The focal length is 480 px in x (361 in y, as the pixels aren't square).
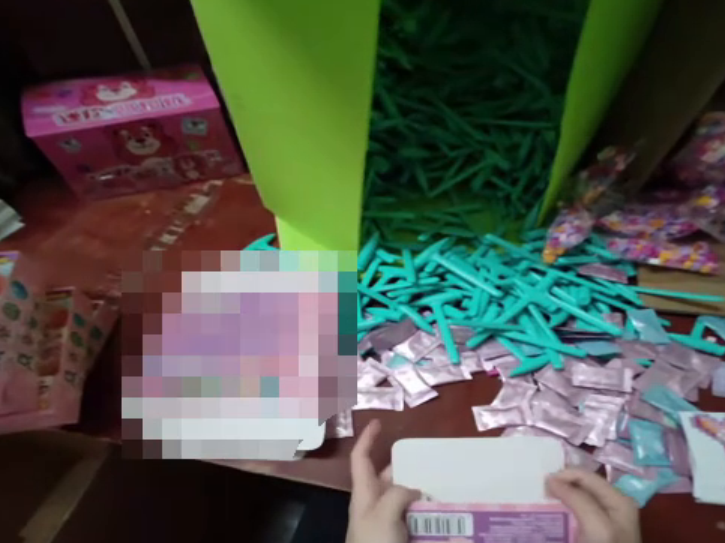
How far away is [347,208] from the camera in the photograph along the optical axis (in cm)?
62.8

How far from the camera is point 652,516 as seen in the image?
0.38 meters

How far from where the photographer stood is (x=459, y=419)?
0.47 meters

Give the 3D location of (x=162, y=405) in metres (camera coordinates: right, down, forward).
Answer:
(-0.264, 0.230, 0.604)

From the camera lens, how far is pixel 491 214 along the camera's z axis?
797 millimetres

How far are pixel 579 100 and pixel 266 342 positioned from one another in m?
0.54

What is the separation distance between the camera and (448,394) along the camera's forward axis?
501 millimetres

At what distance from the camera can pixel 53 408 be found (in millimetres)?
460

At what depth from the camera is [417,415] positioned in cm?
47.9

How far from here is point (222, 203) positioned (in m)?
0.89

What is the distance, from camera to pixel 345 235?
2.182 feet

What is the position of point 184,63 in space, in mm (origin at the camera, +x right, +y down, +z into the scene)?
(-312, -468, 1007)

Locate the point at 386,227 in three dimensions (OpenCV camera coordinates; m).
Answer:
(0.036, -0.081, 0.734)
